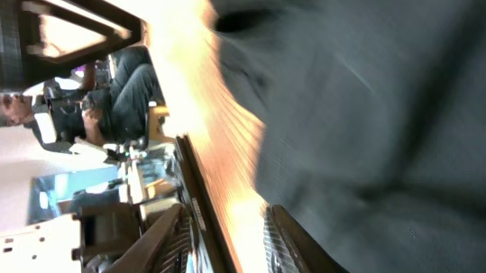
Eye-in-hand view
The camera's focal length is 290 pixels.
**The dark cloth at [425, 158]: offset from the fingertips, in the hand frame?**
8.5 centimetres right, 0.2 centimetres up and 3.4 centimetres forward, gripper frame.

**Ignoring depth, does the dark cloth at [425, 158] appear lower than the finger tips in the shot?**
No.

